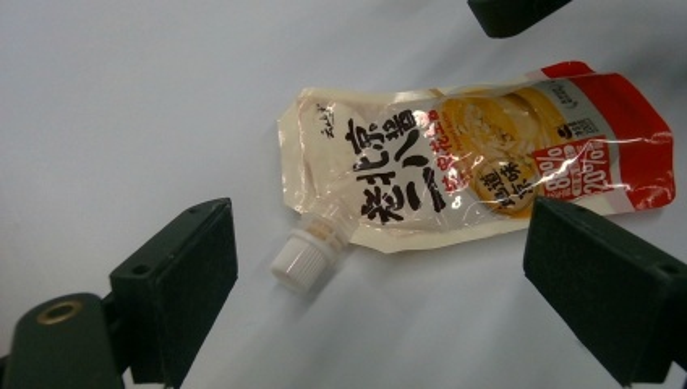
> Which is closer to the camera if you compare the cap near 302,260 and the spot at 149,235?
the cap near 302,260
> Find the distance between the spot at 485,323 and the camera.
about 5.1 inches
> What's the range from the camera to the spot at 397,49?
about 8.4 inches
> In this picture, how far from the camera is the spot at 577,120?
about 5.9 inches
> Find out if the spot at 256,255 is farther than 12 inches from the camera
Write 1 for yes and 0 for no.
0
